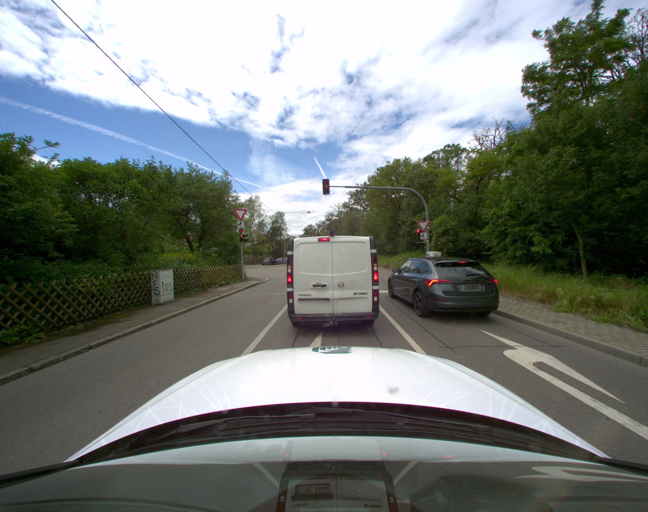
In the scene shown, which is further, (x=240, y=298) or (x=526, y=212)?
(x=526, y=212)

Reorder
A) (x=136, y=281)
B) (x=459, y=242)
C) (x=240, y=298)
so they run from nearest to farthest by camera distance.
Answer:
(x=136, y=281) → (x=240, y=298) → (x=459, y=242)

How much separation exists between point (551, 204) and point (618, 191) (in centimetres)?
190

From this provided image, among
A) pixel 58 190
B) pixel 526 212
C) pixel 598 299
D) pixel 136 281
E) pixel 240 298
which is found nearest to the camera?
pixel 598 299

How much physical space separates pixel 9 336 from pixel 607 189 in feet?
56.8

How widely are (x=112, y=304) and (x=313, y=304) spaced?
584 cm

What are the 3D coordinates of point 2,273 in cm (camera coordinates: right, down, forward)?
(-771, 45, 574)

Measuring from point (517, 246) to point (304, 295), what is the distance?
12.8 metres

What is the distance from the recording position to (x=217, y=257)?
15736 millimetres

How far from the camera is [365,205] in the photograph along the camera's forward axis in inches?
2050

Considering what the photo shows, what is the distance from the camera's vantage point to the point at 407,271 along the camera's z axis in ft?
23.7

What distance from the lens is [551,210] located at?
11.1 m

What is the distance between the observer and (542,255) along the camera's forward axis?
37.0 ft

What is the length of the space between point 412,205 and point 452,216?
5.73 m

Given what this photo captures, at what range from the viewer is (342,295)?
15.5ft

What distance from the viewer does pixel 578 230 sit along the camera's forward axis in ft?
31.6

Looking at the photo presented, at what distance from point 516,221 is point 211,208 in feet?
58.0

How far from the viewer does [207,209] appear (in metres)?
15.4

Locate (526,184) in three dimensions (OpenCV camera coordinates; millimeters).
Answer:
(9680, -3373, 11864)

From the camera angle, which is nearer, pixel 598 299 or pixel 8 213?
pixel 8 213

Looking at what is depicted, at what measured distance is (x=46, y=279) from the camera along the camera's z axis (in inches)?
209

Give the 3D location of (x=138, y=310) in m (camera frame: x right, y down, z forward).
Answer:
(-5.62, 1.64, 7.17)
